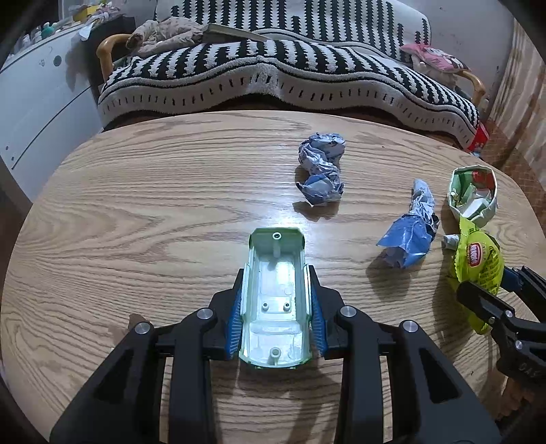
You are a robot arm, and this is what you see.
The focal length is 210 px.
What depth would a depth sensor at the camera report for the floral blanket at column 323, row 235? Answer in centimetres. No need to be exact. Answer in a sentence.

I can't tell, because I don't see any floral blanket.

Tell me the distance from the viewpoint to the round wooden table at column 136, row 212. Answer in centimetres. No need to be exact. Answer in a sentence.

It's about 17 cm away.

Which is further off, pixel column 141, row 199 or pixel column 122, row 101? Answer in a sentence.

That would be pixel column 122, row 101.

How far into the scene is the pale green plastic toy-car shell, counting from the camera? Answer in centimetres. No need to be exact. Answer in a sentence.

I'd estimate 12 cm.

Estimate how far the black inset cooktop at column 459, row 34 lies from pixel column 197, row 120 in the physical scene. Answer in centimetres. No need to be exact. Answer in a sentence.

I can't see the black inset cooktop here.

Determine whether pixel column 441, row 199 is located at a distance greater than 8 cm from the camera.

yes

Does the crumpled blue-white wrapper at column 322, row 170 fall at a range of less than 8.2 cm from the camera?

no

